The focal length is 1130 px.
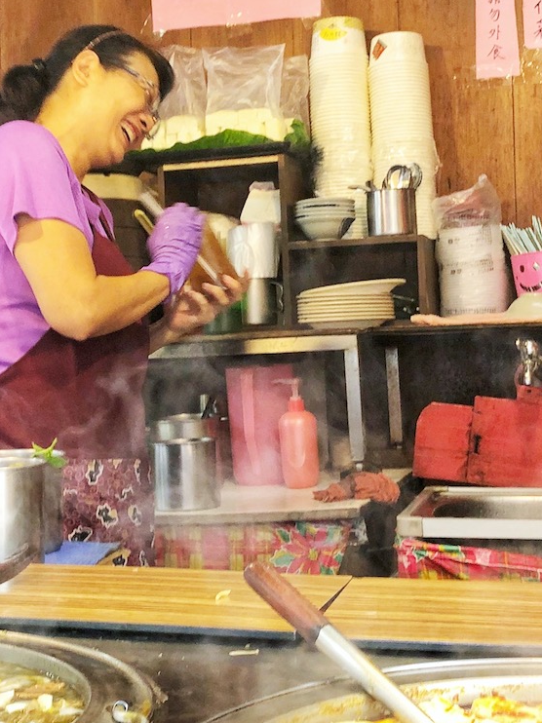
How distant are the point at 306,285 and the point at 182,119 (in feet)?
2.07

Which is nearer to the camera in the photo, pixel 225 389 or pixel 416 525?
pixel 416 525

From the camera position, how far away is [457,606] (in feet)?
4.12

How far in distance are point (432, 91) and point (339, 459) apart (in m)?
1.13

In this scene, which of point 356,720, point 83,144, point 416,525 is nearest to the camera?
point 356,720

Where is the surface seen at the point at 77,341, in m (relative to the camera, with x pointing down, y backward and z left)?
(-0.05, -2.72, 0.47)

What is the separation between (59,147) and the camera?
276cm

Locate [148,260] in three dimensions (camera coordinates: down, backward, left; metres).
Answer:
(-0.29, -3.24, 0.35)

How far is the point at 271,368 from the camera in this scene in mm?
3283

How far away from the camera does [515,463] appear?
2.69 m

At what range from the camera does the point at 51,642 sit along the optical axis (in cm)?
116

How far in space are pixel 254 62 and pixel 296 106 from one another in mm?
209

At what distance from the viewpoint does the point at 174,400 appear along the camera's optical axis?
341 centimetres

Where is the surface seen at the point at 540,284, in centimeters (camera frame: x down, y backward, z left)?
(-22, -314, -75)

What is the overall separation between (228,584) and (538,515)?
1283mm

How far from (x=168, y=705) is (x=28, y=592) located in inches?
18.8

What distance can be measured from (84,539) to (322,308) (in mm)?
1155

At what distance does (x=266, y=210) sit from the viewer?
126 inches

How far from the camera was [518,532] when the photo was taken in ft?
7.50

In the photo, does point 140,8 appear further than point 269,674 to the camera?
Yes

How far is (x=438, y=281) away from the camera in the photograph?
10.7ft

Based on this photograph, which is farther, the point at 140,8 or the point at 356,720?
the point at 140,8

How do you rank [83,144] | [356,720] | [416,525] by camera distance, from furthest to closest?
[83,144], [416,525], [356,720]
